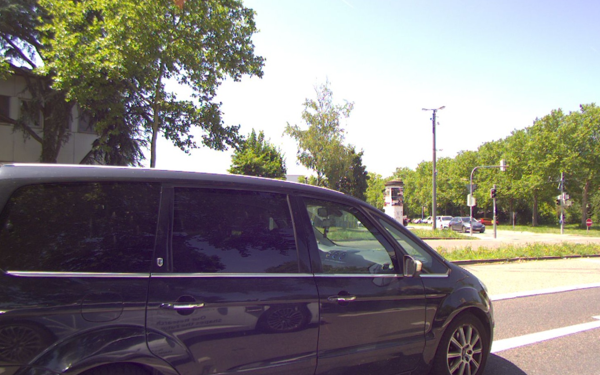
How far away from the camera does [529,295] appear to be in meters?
7.82

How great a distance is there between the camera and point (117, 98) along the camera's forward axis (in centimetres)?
2016

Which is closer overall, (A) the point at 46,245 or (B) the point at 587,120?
(A) the point at 46,245

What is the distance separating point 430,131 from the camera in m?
39.3

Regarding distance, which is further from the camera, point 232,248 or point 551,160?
point 551,160

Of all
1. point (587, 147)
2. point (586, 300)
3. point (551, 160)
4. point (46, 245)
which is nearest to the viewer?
point (46, 245)

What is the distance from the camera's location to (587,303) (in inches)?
286

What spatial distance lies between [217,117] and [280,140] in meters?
24.2

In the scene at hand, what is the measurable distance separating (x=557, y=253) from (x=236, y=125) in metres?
12.7

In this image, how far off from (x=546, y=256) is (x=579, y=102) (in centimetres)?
5734

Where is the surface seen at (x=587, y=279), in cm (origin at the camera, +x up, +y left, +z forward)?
(-194, -629, 984)

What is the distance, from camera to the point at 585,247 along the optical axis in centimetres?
1670

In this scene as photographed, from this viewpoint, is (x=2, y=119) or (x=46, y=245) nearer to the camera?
(x=46, y=245)

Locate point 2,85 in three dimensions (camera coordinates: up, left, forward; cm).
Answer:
(530, 1605, 2260)

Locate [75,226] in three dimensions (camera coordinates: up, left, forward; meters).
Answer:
(-0.19, 1.16, 2.17)

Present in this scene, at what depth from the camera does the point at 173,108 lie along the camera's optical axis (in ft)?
58.0

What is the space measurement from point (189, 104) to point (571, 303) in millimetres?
15240

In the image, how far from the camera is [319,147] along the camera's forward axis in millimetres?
38525

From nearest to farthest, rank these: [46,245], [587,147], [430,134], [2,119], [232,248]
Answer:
[46,245] < [232,248] < [2,119] < [430,134] < [587,147]

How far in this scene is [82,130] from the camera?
2475 centimetres

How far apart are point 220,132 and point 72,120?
39.3ft

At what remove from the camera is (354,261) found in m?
3.08

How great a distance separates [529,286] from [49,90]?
1868cm
